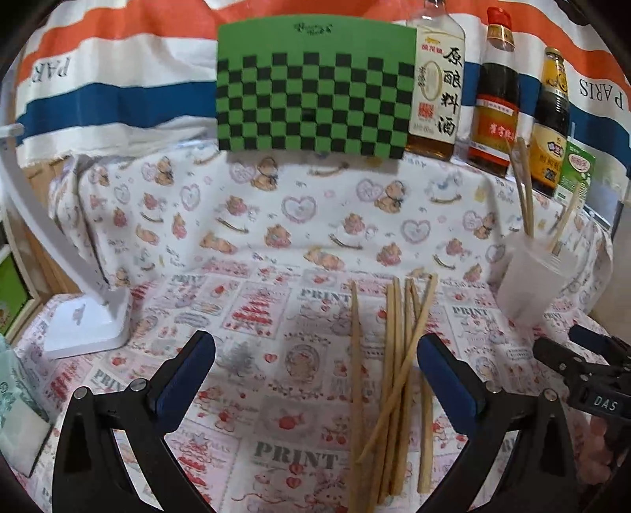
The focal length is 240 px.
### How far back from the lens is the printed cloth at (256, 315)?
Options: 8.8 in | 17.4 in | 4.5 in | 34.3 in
8.8 in

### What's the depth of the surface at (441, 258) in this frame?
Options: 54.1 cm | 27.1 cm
27.1 cm

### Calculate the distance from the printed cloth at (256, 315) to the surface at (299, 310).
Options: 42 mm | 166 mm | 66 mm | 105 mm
42 mm

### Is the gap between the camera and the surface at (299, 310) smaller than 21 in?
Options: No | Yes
Yes

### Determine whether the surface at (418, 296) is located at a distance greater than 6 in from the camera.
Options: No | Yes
Yes

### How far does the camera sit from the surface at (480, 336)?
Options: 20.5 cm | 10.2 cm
20.5 cm

